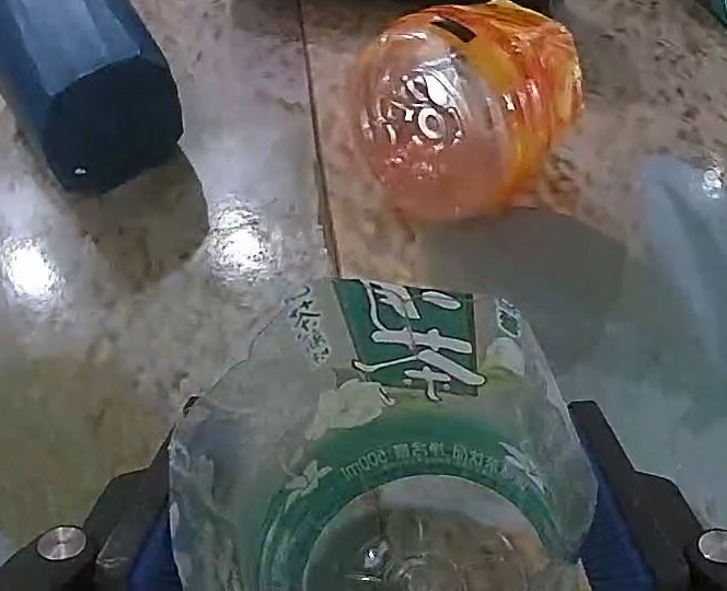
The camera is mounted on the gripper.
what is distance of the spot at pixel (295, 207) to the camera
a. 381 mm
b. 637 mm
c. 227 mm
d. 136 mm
c. 227 mm
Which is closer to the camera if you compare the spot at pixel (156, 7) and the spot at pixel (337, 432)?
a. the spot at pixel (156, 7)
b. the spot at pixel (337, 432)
b. the spot at pixel (337, 432)
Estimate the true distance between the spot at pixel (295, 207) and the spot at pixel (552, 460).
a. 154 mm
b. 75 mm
a. 154 mm
